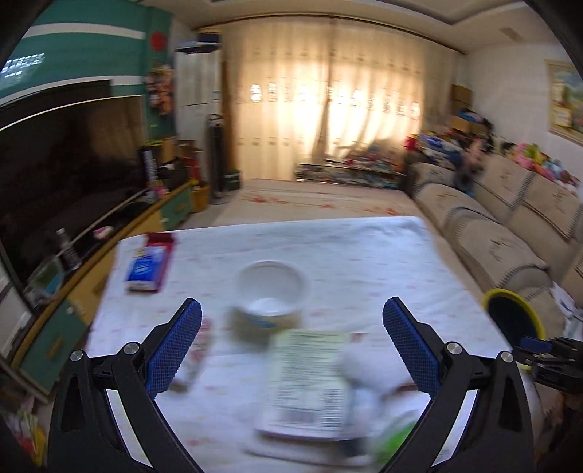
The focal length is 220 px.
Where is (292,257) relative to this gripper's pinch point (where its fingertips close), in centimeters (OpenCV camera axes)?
(0.5, -0.4, 25.9)

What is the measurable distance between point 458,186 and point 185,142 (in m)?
2.737

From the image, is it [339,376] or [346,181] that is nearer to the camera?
[339,376]

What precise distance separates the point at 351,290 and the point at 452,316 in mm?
177

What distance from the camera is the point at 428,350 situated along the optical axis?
6.4cm

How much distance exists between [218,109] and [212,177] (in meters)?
0.783

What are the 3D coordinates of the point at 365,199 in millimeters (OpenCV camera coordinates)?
(722, -378, 2022)

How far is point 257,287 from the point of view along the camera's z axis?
11.76 inches

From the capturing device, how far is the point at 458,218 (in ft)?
4.195

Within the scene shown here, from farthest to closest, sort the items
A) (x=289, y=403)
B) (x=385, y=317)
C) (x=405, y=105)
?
1. (x=405, y=105)
2. (x=289, y=403)
3. (x=385, y=317)

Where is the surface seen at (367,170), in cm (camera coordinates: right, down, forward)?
(88.8, -79.8, 237.5)

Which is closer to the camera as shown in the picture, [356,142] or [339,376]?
[339,376]

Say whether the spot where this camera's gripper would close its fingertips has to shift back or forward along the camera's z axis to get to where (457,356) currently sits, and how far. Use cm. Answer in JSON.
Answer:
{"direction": "back", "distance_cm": 7.5}

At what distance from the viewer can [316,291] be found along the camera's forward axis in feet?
1.070

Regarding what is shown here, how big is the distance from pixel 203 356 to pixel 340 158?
2.754 metres

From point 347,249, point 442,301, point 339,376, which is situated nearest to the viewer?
point 339,376

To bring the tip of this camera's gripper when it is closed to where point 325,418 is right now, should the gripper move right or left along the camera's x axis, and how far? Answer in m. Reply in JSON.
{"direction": "right", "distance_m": 0.031}

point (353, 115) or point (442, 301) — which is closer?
point (442, 301)

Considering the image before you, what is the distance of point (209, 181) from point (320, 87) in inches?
67.40

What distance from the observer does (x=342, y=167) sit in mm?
2439

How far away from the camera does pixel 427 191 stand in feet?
5.740

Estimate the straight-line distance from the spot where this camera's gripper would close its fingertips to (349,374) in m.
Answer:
0.122

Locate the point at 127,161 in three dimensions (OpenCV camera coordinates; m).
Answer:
(-1.271, -0.620, 1.346)

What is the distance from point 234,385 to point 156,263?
0.227 metres

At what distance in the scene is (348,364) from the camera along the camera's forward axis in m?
0.192

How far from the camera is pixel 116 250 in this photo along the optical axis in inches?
41.26

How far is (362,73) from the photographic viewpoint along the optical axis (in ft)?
6.619
